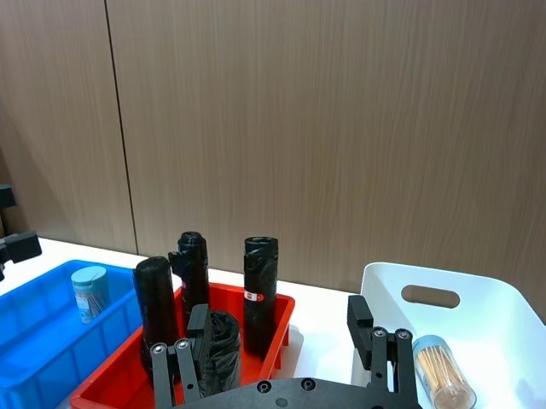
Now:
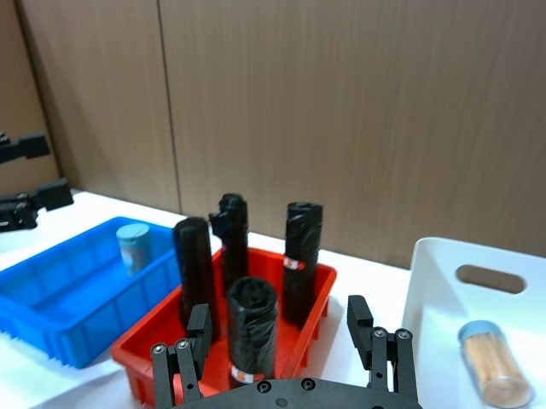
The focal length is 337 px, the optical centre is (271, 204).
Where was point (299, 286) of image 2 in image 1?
[259, 318]
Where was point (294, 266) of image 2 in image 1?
[254, 298]
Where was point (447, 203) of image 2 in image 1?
[389, 230]
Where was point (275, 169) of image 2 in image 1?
[231, 206]
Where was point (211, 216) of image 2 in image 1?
[171, 254]
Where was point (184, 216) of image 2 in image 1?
[143, 257]
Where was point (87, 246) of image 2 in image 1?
[38, 294]
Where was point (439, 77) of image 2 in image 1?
[372, 121]
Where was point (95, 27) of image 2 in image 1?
[46, 73]
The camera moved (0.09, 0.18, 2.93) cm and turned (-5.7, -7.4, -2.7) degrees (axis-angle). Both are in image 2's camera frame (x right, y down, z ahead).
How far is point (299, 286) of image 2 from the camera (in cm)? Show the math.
Same point in image 1: (259, 318)
Lens distortion: small
Without the rotation = (259, 318) rotated by (5.7, 7.4, 2.7) degrees = (298, 282)
Disparity in y = 282 - 286 = -4 px, too small to triangulate
Depth by eye: about 43.7 cm
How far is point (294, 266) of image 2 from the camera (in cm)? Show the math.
Same point in image 1: (254, 298)
Lens distortion: small
Without the rotation = (254, 298) rotated by (5.7, 7.4, 2.7) degrees = (294, 263)
Disparity in y = 263 - 266 = -3 px, too small to triangulate
Depth by eye: about 43.3 cm
